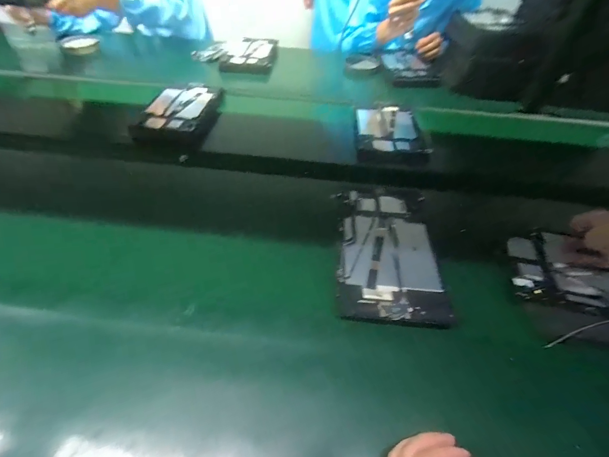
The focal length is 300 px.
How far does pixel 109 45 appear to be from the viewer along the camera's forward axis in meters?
1.16

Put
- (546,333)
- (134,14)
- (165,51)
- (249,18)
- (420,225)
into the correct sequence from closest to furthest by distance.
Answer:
1. (546,333)
2. (420,225)
3. (134,14)
4. (165,51)
5. (249,18)

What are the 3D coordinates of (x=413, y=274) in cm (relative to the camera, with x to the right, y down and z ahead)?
(15.5, 6.6, 42.4)

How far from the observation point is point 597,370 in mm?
342

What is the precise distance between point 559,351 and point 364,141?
0.50m

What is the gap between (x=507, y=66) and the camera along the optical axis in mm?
820

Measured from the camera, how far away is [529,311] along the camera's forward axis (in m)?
0.40

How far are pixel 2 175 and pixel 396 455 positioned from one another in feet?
3.96

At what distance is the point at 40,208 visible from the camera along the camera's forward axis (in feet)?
3.14

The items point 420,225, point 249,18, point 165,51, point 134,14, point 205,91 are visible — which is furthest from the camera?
point 249,18

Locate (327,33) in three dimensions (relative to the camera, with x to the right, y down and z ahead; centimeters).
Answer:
(10.7, -88.2, 135.8)

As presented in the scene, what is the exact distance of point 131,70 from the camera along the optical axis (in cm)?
122.1

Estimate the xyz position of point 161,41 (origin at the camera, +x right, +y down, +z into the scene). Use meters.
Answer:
(-0.567, -0.741, 1.188)

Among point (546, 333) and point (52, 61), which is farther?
point (52, 61)

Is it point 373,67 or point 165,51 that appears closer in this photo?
point 373,67

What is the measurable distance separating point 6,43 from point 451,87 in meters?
1.54

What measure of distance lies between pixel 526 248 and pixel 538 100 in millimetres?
577

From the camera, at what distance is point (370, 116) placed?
0.74m

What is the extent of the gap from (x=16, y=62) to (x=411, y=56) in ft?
4.59

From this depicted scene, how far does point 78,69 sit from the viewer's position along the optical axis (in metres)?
1.16

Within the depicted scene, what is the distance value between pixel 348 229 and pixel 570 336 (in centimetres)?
30.7

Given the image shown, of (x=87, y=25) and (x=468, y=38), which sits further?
(x=87, y=25)

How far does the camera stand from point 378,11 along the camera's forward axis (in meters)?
1.01
